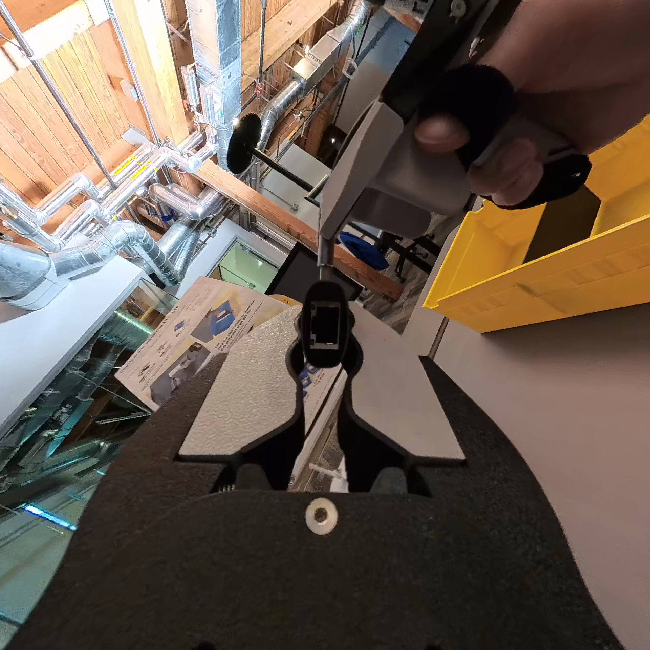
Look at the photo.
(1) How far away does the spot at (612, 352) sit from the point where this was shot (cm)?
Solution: roughly 25.4 cm
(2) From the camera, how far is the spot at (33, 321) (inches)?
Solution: roughly 89.2 in
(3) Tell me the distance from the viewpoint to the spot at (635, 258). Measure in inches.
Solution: roughly 8.5 in
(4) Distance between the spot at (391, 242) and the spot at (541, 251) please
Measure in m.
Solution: roughly 1.832 m
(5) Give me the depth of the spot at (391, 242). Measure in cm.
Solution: roughly 204.5 cm
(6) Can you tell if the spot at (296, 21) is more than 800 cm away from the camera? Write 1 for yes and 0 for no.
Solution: 0
